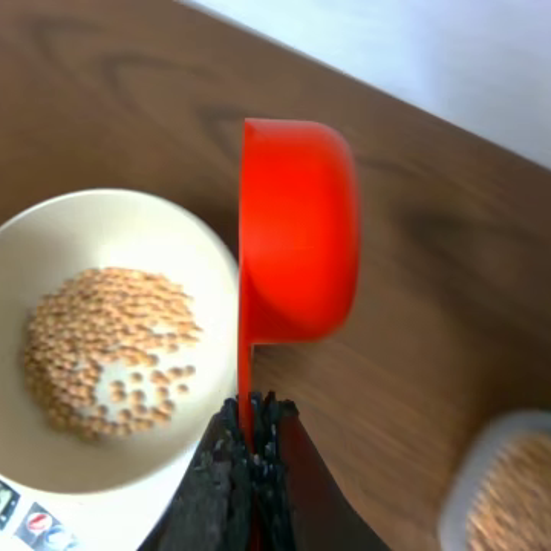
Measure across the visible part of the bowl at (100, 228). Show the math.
Actual span ≈ 16.4 cm
Edges: (84, 192), (84, 493)
Span in pixels = 493 - 192 = 301 px
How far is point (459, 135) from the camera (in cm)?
42.7
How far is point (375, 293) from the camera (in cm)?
37.9
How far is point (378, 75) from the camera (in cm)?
43.0
